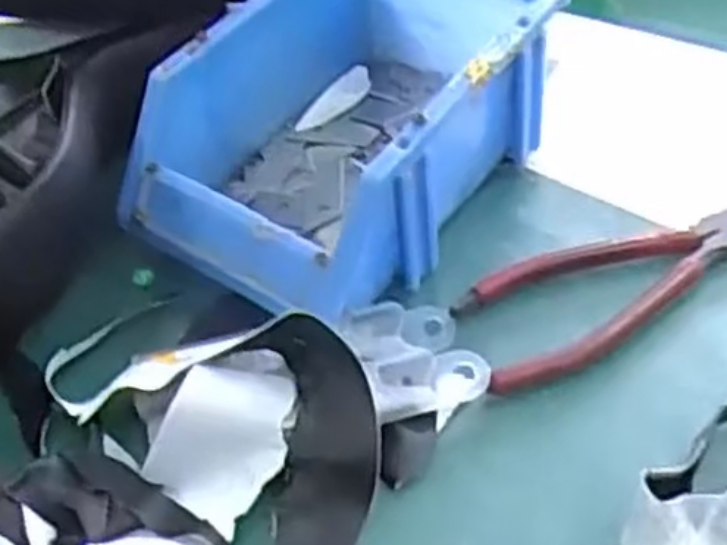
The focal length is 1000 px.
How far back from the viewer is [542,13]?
417 millimetres

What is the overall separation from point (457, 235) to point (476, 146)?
0.040 m

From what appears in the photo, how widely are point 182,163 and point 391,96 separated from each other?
0.119 metres

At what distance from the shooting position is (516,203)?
0.458 m

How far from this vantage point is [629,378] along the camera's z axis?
38.9cm

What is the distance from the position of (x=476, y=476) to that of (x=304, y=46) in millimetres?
227

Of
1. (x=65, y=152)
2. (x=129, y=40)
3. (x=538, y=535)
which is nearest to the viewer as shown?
(x=538, y=535)

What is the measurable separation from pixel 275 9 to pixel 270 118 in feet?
0.178

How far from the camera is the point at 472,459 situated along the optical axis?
36.8cm

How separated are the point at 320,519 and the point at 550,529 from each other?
0.261ft

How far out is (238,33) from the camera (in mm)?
437

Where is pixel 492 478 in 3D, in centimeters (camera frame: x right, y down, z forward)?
(4.7, 7.4, 36.3)

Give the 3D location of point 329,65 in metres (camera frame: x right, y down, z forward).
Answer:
(-0.017, -0.104, 0.502)

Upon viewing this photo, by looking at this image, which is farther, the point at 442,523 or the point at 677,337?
the point at 677,337

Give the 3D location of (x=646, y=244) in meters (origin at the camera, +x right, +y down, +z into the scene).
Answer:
(0.118, -0.012, 0.416)

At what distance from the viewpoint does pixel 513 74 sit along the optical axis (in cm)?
42.8

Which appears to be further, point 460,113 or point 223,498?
point 460,113

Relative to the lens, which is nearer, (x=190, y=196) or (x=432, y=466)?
(x=432, y=466)

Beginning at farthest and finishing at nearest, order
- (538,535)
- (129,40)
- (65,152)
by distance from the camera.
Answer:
(129,40), (65,152), (538,535)

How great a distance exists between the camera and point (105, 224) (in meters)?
0.426

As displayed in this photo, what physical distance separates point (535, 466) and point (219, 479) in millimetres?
114

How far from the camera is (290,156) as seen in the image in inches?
18.55

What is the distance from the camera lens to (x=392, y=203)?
0.385m
